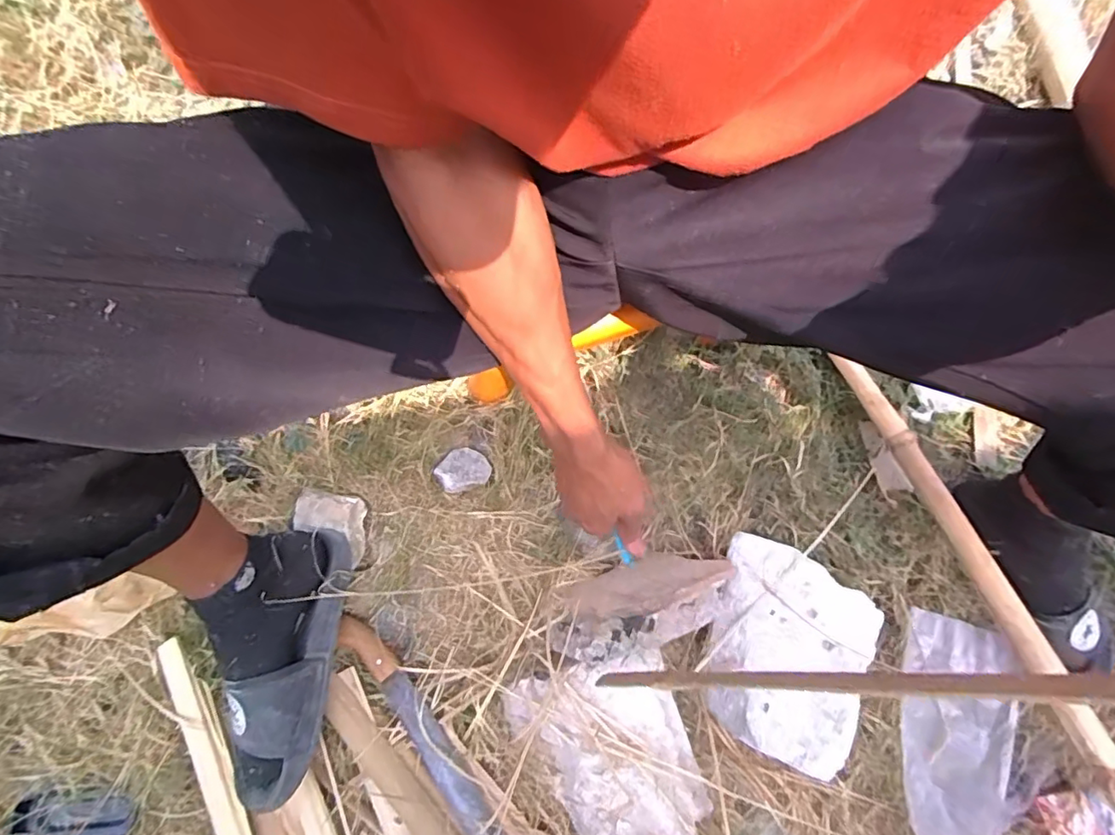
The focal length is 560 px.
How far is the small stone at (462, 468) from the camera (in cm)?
65.3
